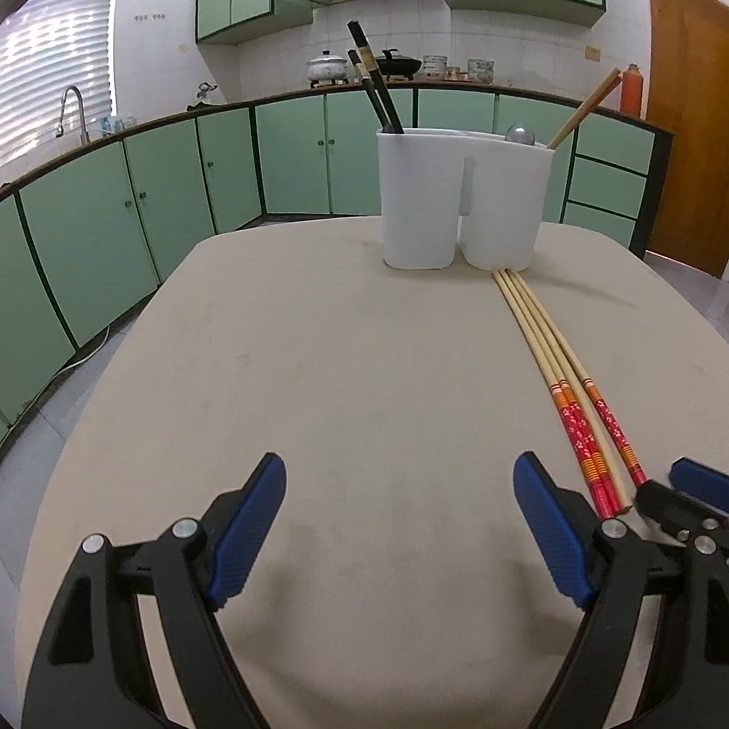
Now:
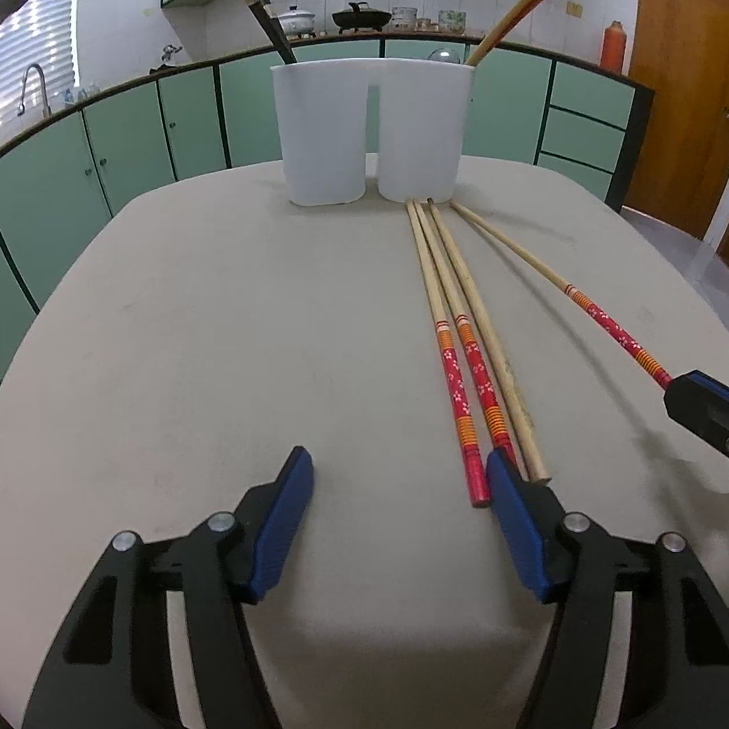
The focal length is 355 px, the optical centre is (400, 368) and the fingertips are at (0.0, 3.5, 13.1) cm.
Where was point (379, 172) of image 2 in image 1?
[465, 239]
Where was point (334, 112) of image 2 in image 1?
[437, 183]
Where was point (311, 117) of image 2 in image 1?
[418, 186]
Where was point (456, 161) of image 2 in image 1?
[535, 232]
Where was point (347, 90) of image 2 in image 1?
[447, 162]
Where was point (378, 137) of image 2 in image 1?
[470, 206]
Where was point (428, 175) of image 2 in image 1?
[510, 245]
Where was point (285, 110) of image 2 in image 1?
[394, 177]
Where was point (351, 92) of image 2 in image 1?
[451, 164]
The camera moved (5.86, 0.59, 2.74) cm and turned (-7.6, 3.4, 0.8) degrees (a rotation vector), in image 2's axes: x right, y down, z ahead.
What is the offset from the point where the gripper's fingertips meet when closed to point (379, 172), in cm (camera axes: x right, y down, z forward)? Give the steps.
Match in image 1: (465, 239)
Lens distortion: too large to triangulate
Depth by eye ≈ 25.9 cm
Right of the camera ≈ -1.7 cm
Down from the camera ≈ -16.1 cm
Offset = (right, down, depth) − fingertips = (-1.7, -16.1, 25.9) − (0.0, 3.5, 13.1) = (-1.7, -19.6, 12.8) cm
If I closed now, would that point be between the fingertips? no
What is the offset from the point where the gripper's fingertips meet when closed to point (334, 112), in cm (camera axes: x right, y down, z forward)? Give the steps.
Match in image 1: (437, 183)
Lens distortion: too large to triangulate
Depth by eye ≈ 20.1 cm
Right of the camera ≈ -4.7 cm
Down from the camera ≈ -18.3 cm
Offset = (right, down, depth) − fingertips = (-4.7, -18.3, 20.1) − (0.0, 3.5, 13.1) = (-4.7, -21.8, 7.0) cm
If I closed now, would that point be between the fingertips? no
